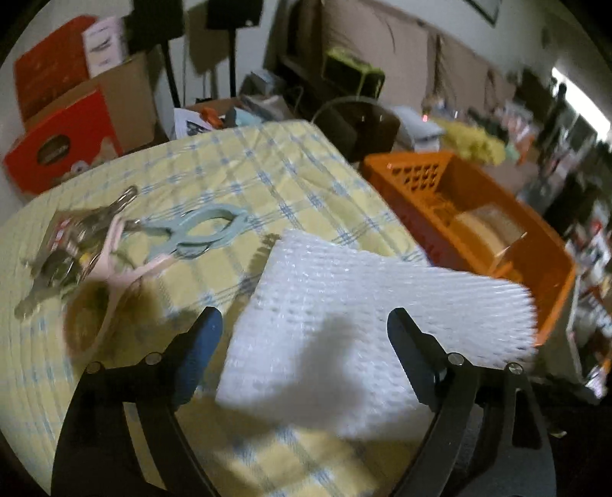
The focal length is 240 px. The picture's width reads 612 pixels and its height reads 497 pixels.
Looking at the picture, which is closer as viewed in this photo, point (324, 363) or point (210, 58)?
point (324, 363)

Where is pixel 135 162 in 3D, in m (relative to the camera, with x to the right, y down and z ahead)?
(-0.203, -0.100, 0.218)

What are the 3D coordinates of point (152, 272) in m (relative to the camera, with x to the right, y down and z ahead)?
(-0.110, 0.019, 0.145)

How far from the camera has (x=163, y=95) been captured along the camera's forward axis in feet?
2.256

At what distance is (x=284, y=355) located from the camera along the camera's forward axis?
12.0 centimetres

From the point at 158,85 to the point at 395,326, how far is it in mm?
1066

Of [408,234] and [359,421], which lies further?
[408,234]

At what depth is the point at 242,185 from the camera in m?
0.211

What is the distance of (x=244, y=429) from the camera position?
0.104m

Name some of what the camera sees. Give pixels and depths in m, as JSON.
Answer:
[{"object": "yellow checked tablecloth", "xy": [268, 172], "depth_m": 0.224}]

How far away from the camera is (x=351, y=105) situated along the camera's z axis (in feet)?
1.347

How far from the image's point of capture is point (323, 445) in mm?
103

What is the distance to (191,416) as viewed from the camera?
10.3cm

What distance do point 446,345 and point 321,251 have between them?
0.110 metres

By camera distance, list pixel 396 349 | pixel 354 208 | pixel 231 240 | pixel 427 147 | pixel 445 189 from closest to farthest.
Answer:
pixel 396 349, pixel 231 240, pixel 354 208, pixel 445 189, pixel 427 147

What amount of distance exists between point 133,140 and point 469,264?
76.9 centimetres

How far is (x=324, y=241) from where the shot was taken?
0.172m

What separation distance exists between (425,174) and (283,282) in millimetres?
370
